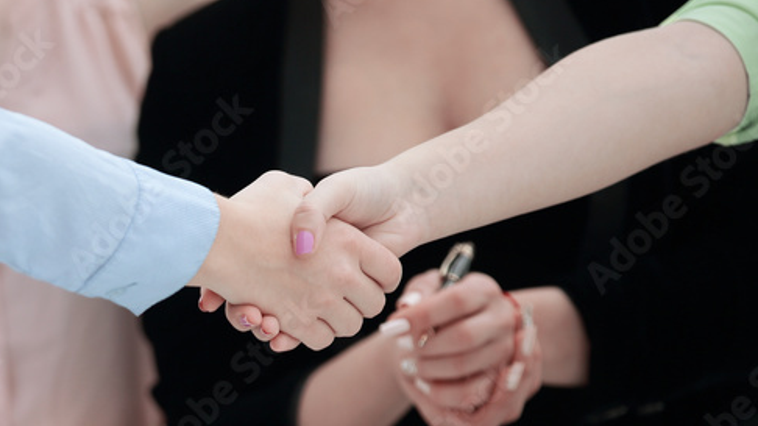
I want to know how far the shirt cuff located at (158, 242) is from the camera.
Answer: 129.9 cm.
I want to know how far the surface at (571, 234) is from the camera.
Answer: 145.4 cm.
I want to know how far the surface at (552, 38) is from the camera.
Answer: 143.7 cm.
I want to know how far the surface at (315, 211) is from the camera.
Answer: 134.3 cm.
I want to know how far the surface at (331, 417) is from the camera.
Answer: 148.8 cm.
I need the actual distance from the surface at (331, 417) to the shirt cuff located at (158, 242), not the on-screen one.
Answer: 25.0 cm.
